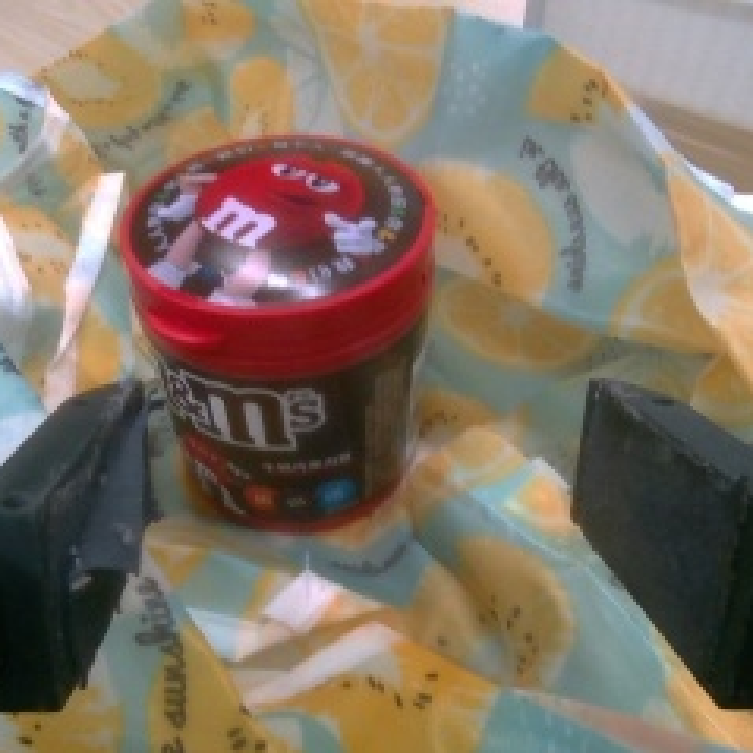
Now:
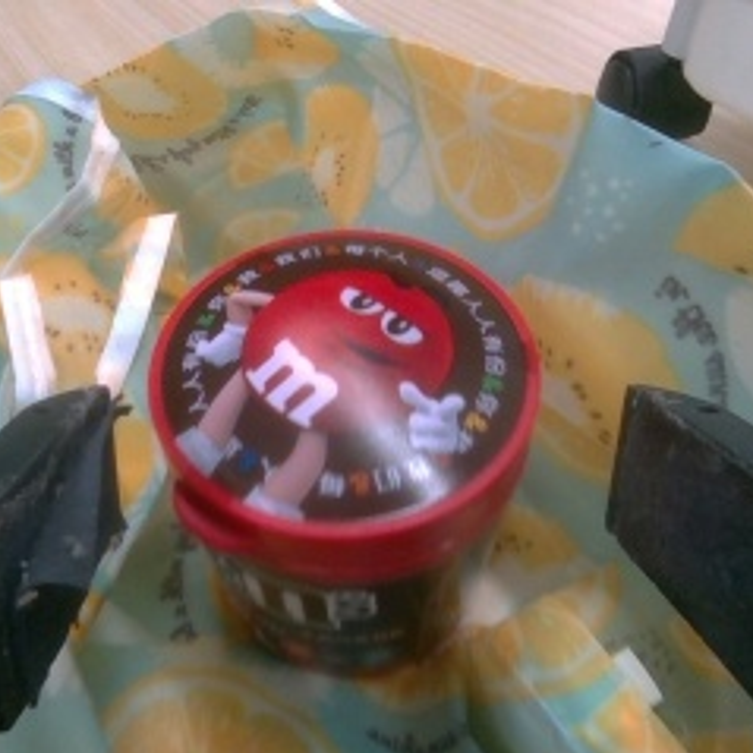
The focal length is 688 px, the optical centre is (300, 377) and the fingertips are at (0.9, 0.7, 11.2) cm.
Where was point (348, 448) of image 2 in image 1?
[287, 257]
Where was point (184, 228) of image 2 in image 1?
[131, 184]
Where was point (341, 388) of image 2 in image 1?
[278, 221]
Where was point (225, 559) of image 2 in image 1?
[192, 387]
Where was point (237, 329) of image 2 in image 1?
[190, 197]
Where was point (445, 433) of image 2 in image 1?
[363, 242]
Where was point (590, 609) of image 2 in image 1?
[506, 432]
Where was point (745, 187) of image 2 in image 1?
[563, 46]
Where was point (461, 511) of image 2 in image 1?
[382, 293]
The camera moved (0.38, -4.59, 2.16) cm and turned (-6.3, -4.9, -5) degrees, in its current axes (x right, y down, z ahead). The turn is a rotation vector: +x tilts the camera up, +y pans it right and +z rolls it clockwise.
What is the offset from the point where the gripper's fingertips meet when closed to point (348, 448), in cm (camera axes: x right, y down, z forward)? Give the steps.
In image 1: (287, 257)
Lens distortion: small
Corrected for the turn = (287, 257) rotated by (6.3, 4.9, 5) degrees = (361, 179)
Parallax in y = 179 − 448 = -269 px
Pixels from centre = 179 − 377 = -198 px
Depth = (focal length × move down − pixels from centre × move ahead) ÷ parallax = (688 × (-4.59) − (-198) × 2.16) ÷ (-269) = (-3157.92 − (-427.68)) ÷ (-269) = -2730.24 ÷ (-269) = 10.1 cm
Right of the camera = (x − centre x) × depth ÷ focal length = (348 − 300) × 10.1 ÷ 688 = 0.7 cm
Down from the camera = (y − centre y) × depth ÷ focal length = (448 − 377) × 10.1 ÷ 688 = 1.0 cm
Offset = (right, down, depth) − fingertips = (0.7, 1.0, 10.1) − (0.9, 0.7, 11.2) = (-0.2, 0.3, -1.1) cm
Would closing now pinch that exact spot? yes
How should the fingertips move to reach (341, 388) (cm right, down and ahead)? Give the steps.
In image 1: (278, 221)
Lens distortion: small
Corrected for the turn = (278, 221) rotated by (6.3, 4.9, 5) degrees = (355, 140)
Parallax in y = 140 − 388 = -248 px
Pixels from centre = 140 − 377 = -237 px
Depth = (focal length × move down − pixels from centre × move ahead) ÷ parallax = (688 × (-4.59) − (-237) × 2.16) ÷ (-248) = (-3157.92 − (-511.92)) ÷ (-248) = -2646 ÷ (-248) = 10.7 cm
Right of the camera = (x − centre x) × depth ÷ focal length = (341 − 300) × 10.7 ÷ 688 = 0.6 cm
Down from the camera = (y − centre y) × depth ÷ focal length = (388 − 377) × 10.7 ÷ 688 = 0.2 cm
Offset = (right, down, depth) − fingertips = (0.6, 0.2, 10.7) − (0.9, 0.7, 11.2) = (-0.3, -0.5, -0.5) cm
Would closing now pinch that exact spot? yes
